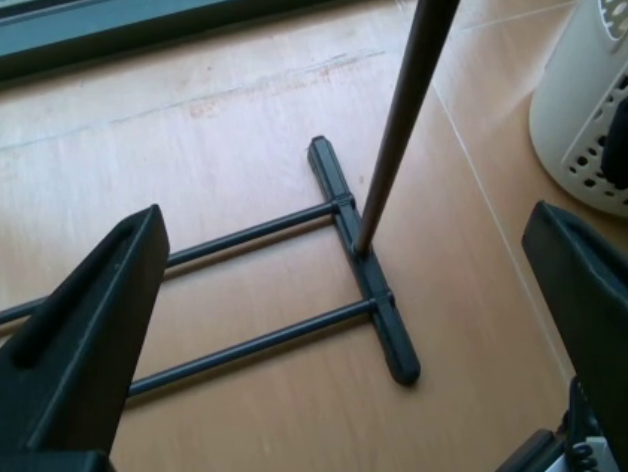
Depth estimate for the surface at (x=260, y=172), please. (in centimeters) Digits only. 78.5
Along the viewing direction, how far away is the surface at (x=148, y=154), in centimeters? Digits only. 79.2
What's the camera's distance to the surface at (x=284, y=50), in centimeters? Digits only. 85.8
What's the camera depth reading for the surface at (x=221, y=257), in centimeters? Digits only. 73.5
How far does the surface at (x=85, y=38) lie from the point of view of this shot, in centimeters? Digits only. 80.7
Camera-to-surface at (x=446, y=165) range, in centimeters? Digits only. 79.3
